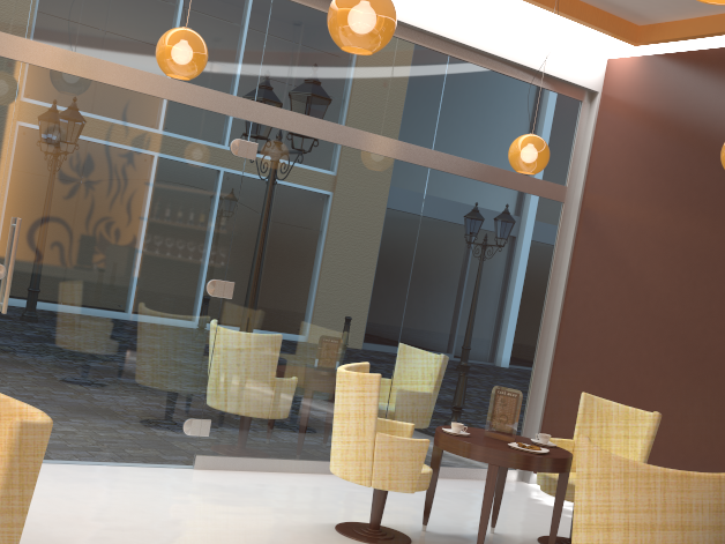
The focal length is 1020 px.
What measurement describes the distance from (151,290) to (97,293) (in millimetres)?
383

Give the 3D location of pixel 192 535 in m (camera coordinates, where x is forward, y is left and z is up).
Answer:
(5.54, 0.93, -1.44)

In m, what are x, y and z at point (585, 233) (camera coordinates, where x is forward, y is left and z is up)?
(9.00, -1.94, 0.33)

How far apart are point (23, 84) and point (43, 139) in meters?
0.35

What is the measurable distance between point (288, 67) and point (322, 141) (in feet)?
1.96

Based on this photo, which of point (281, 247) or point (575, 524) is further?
point (281, 247)

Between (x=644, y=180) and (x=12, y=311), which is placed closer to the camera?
(x=12, y=311)

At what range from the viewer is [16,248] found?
6311 millimetres

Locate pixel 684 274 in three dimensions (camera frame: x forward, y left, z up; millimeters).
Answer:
(8110, -2520, -21)

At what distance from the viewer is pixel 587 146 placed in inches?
359

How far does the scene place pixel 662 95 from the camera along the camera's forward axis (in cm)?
856

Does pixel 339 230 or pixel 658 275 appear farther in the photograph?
pixel 658 275

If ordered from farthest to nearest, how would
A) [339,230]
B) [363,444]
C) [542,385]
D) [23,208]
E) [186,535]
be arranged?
[542,385], [339,230], [23,208], [363,444], [186,535]

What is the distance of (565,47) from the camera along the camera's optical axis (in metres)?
8.79

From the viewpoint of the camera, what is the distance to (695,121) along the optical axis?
8.24m

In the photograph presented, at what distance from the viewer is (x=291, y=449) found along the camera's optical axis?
25.2ft

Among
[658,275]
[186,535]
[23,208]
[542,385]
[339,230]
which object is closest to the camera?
[186,535]

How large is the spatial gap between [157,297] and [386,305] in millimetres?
1944

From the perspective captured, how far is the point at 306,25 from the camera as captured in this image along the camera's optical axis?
7423 mm

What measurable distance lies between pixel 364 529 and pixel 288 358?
175 centimetres

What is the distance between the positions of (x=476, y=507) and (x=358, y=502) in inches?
41.3

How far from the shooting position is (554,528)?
20.9 ft

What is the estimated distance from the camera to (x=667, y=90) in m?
8.52
